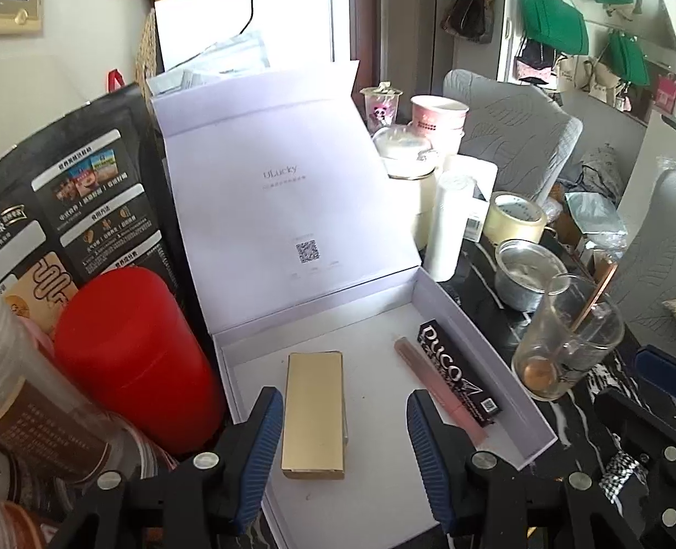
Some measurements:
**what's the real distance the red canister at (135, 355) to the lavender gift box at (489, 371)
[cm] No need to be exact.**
That's roughly 28 cm.

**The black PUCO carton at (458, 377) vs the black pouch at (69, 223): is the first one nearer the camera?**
no

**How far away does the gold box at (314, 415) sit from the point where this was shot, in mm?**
Roughly 232 mm.

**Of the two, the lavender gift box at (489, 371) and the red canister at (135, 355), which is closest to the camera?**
The red canister is closer to the camera.

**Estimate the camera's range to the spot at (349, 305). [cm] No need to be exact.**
Close to 34 cm.

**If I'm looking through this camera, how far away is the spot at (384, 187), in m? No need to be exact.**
I'd estimate 0.35 m.

